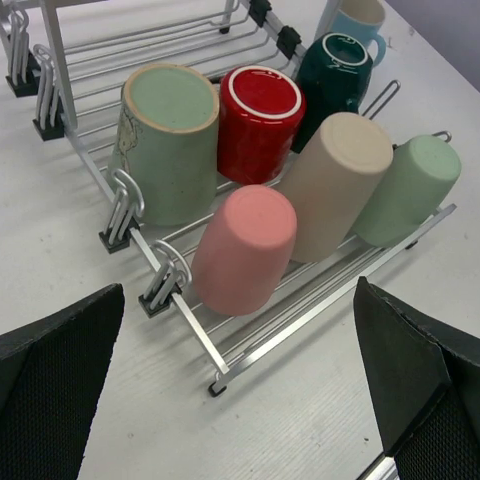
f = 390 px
Were the light blue mug exchanged with an item placed at the very middle of the picture, in which direction, left or right, would the item be carried?
1. left
2. right
Answer: 2. right
If the red cup at (263, 104) and the light blue mug were slid sideways until both sat on one line of sight from the camera, which would block the view of the other, the light blue mug or the red cup at (263, 104)?
1. the red cup
2. the light blue mug
Answer: 1. the red cup
If this photo were rotated a quarter turn clockwise, would the red cup at (263, 104) end up below or above the mint green cup at (423, 174)?
1. below
2. above
Answer: 2. above
If this image were projected onto a see-through screen, is the light blue mug on the left or right for viewers on the projector's side?
1. left
2. right
Answer: 2. right
If rows were numbered upward starting from the bottom edge, which of the mint green cup at (423, 174) or the light blue mug would be in a higher-numbered row?
1. the light blue mug
2. the mint green cup
Answer: 1. the light blue mug
After a quarter turn to the right, which edge would the mint green cup at (423, 174) be closer to, the bottom or top?
1. top
2. bottom
Answer: 2. bottom
